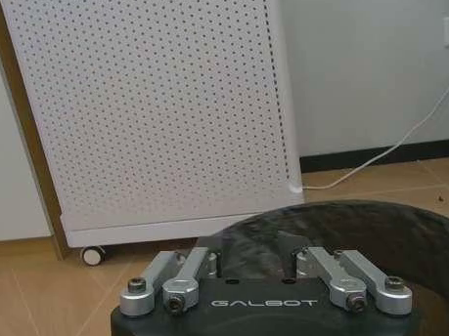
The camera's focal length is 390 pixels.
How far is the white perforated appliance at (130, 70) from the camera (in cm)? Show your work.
Actual size: about 53.8 cm
Edges: (25, 84), (284, 52)
Size in the image = sqrt((284 - 25)^2 + (84 - 52)^2) = 261 px
Distance from the camera = focal length * actual size / size in the image = 390 * 53.8 / 261 = 80.4 cm
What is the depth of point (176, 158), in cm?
80.7
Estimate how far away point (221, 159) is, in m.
0.795
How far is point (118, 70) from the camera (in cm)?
76.8
